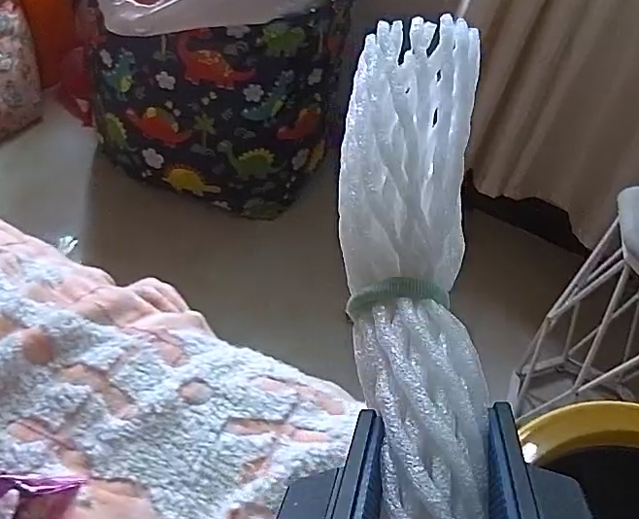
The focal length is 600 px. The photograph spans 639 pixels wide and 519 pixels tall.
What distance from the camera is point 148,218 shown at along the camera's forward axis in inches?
45.44

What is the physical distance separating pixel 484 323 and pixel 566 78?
0.526 meters

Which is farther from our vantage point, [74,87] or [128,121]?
[74,87]

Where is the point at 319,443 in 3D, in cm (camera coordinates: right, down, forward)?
(-0.1, 8.6, 27.3)

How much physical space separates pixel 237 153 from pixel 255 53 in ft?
0.663

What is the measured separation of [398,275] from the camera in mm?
126

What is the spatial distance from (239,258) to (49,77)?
2.491 ft

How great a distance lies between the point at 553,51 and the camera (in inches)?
41.59

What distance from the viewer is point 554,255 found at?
136.4 centimetres

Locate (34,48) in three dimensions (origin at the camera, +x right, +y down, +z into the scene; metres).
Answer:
(-0.714, -0.511, 1.284)

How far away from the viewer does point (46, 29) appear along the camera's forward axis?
1.290m

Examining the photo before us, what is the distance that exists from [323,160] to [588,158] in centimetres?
61.6

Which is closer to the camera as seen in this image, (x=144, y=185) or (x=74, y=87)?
(x=144, y=185)

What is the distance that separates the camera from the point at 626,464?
0.313 metres

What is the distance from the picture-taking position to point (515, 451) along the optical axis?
3.64 inches

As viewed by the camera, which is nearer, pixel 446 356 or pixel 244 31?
pixel 446 356

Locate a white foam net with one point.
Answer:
(402, 196)

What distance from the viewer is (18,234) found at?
0.364m
